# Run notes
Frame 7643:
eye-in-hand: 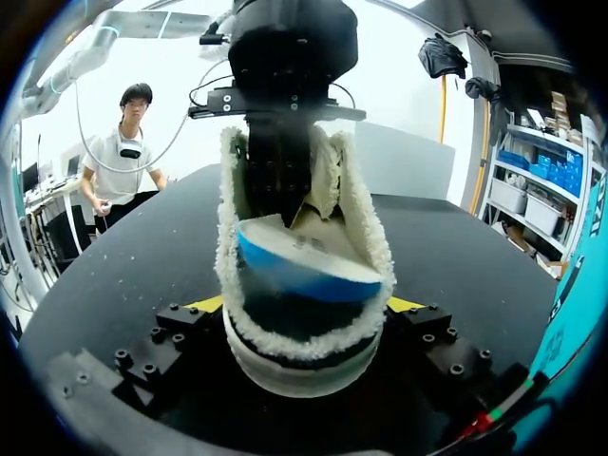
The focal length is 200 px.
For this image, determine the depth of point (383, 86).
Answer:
122.7 cm, roughly.
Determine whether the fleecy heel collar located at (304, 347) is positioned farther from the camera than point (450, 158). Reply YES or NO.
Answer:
NO
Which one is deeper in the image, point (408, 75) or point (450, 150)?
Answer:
My answer is point (408, 75).
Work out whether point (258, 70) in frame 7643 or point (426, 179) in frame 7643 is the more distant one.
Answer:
Point (426, 179) in frame 7643 is further away.
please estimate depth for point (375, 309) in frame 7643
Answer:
Approximately 6.9 cm.
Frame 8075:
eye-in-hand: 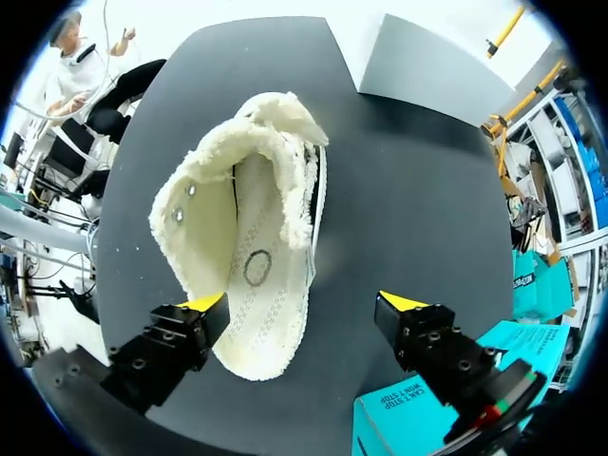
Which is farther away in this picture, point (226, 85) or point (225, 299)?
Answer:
Point (226, 85) lies farther out.
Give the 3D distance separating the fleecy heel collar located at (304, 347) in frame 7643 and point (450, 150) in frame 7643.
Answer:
Roughly 51.7 cm.
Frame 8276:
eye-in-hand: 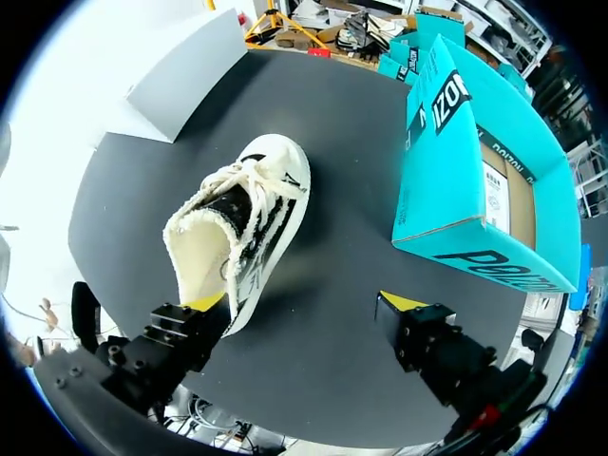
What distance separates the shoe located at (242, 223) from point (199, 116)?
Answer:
roughly 28.3 cm
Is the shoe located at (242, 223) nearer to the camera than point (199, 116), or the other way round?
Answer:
The shoe located at (242, 223).
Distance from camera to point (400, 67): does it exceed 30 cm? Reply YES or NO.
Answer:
YES
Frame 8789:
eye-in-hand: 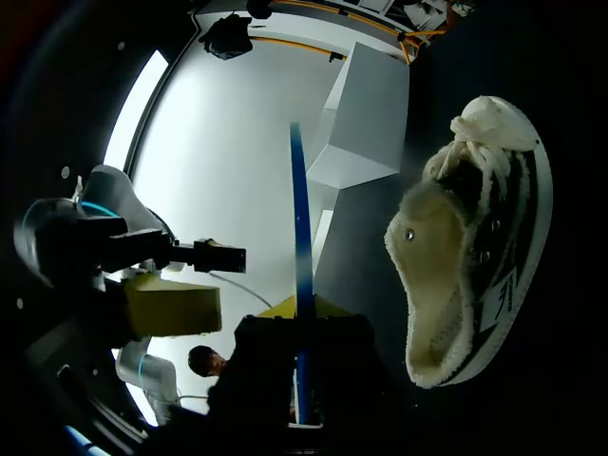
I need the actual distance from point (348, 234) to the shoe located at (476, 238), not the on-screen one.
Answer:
roughly 44.9 cm
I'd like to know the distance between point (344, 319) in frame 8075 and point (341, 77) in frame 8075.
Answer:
It comes to 32.9 cm.
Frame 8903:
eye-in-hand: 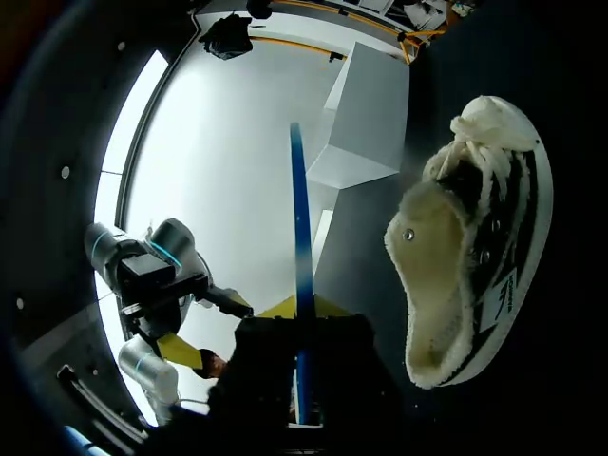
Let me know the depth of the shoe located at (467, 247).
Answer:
The camera is 6.7 cm from the shoe located at (467, 247).
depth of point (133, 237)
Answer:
144.4 cm, roughly.
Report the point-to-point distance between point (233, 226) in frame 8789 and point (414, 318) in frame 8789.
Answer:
The distance is about 154.9 cm.
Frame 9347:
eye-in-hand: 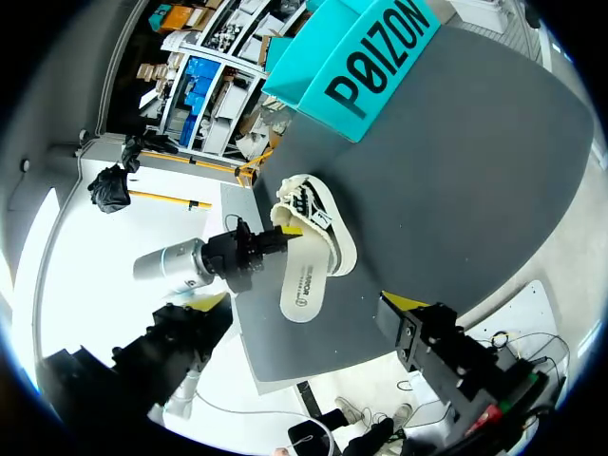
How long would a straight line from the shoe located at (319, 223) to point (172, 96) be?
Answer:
About 231.6 cm apart.
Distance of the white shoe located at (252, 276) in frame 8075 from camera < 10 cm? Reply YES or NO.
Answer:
NO
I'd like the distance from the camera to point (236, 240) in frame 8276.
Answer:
Around 14.1 cm.
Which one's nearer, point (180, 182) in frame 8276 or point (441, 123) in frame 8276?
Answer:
That's point (441, 123) in frame 8276.
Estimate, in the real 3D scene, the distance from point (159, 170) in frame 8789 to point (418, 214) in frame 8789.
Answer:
roughly 196.2 cm
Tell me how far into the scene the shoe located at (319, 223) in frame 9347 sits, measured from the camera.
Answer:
Approximately 34.4 cm.
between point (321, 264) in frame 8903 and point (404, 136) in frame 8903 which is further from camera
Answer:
Point (321, 264) in frame 8903 lies farther out.
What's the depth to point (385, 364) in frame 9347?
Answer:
Looks like 95.8 cm.
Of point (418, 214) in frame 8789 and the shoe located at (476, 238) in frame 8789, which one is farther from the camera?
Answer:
My answer is point (418, 214) in frame 8789.
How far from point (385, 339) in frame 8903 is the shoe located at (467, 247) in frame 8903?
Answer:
I'd say 22.9 cm.
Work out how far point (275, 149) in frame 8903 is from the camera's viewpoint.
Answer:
Roughly 149.2 cm from the viewpoint.
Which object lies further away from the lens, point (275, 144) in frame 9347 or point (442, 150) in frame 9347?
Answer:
Point (275, 144) in frame 9347 sits farther back.
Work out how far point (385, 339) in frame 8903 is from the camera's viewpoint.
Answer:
Close to 23.4 cm.
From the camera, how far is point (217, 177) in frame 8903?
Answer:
About 147.4 cm.
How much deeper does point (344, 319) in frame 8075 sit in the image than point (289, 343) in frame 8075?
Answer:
By about 5.5 cm.
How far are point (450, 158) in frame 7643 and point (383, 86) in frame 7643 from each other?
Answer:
I'd say 131.6 cm.
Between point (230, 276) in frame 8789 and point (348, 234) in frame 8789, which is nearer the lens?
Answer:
It looks like point (348, 234) in frame 8789 is nearer.
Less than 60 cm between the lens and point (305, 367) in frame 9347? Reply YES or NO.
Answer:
YES
